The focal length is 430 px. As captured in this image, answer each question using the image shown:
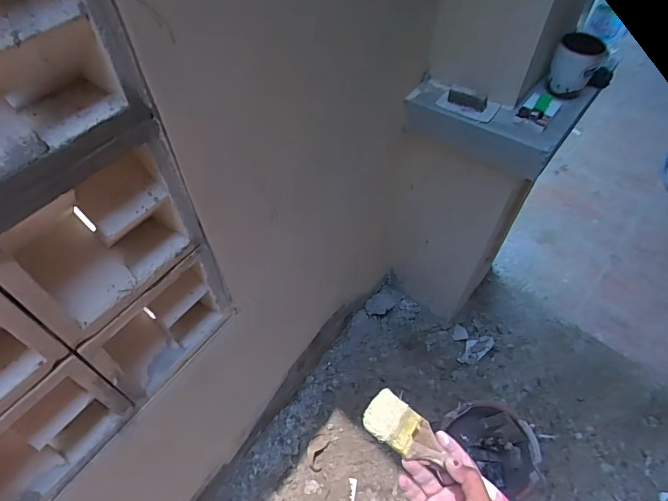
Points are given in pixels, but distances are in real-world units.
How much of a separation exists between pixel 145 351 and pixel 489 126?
724 millimetres

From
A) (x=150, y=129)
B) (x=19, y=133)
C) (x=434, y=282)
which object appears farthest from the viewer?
(x=434, y=282)

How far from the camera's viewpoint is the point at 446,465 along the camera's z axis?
520mm

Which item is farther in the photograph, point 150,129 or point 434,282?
point 434,282

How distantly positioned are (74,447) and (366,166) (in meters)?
0.80

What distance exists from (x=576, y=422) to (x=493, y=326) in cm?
36.4

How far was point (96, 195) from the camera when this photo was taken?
1.503 ft

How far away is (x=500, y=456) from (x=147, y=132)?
44.17 inches

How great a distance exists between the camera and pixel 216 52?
0.85 metres

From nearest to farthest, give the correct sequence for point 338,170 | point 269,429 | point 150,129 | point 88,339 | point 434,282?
point 150,129 < point 88,339 < point 338,170 < point 269,429 < point 434,282

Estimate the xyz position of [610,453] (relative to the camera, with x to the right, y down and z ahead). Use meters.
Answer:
(0.809, 0.595, 1.263)

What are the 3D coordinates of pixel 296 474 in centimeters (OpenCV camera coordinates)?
(-10.5, 62.9, 121.2)

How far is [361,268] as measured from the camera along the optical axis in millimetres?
1297

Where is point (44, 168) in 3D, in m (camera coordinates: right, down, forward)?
(-0.242, -0.069, 0.360)

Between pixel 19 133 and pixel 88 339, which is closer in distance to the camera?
pixel 19 133

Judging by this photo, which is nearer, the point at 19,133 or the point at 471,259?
the point at 19,133

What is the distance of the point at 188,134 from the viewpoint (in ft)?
3.05

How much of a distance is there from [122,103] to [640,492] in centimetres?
153.2

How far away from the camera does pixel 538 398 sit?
4.399 ft

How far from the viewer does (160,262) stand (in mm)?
541

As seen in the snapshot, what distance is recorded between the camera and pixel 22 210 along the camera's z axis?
14.37 inches

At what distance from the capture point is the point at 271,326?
1222 mm

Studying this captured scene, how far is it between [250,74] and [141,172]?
1.574 feet
